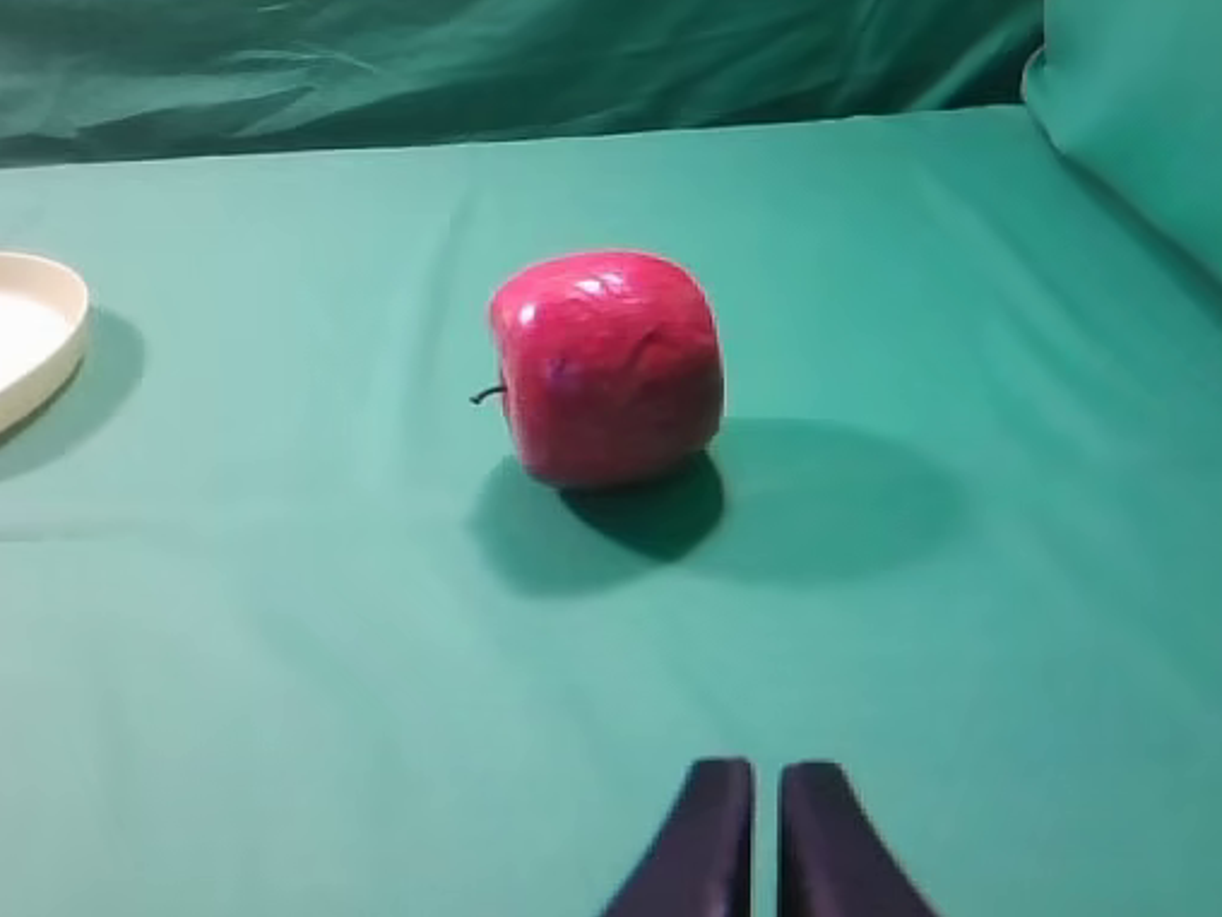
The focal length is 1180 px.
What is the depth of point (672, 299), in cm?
36.2
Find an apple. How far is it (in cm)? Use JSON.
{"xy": [609, 388], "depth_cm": 35.0}
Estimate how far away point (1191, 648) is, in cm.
32.8
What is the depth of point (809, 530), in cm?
37.9
